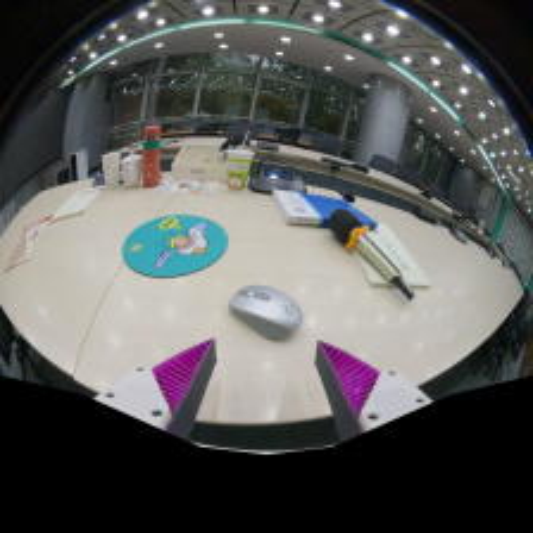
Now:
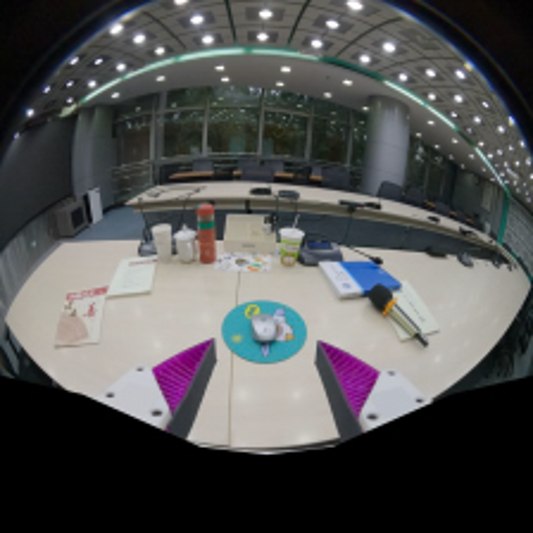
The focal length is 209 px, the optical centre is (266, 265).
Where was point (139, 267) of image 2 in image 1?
[85, 195]
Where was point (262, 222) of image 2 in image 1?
[218, 150]
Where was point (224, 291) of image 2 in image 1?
[151, 207]
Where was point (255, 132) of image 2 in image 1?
[251, 98]
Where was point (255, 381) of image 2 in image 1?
[131, 297]
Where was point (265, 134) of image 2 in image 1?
[261, 103]
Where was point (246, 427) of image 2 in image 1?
[97, 355]
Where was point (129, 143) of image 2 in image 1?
[122, 106]
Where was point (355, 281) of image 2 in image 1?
[314, 209]
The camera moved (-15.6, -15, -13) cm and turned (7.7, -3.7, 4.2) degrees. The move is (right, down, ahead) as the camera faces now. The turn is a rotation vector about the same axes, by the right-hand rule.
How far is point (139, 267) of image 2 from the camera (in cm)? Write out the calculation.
Match in image 1: (85, 195)
Lens distortion: too large to triangulate
Estimated depth ~ 70.9 cm
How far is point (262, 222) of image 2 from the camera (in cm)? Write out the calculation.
Match in image 1: (218, 150)
Lens distortion: too large to triangulate
Estimated depth ~ 92.9 cm
